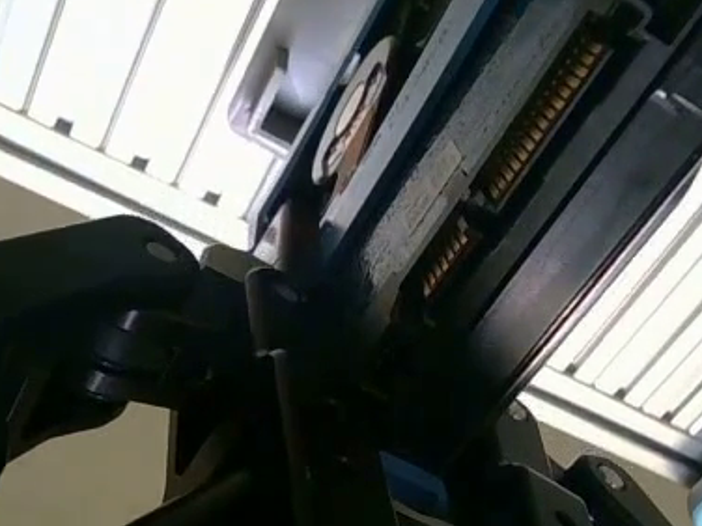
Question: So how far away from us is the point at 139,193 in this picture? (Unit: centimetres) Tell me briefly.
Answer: Roughly 39.7 centimeters from the viewpoint.

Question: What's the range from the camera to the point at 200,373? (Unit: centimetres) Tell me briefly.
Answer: Around 11.0 centimeters.

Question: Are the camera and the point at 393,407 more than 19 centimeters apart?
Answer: no

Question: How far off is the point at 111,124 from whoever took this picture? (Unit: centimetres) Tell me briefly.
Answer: 38.2 centimeters.

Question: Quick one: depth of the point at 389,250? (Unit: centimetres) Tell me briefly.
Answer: It's about 12.5 centimeters away.

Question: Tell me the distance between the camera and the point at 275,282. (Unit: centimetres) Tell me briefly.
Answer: Estimated at 12.5 centimeters.

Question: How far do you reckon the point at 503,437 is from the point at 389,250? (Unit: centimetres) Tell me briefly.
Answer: approx 3.6 centimeters

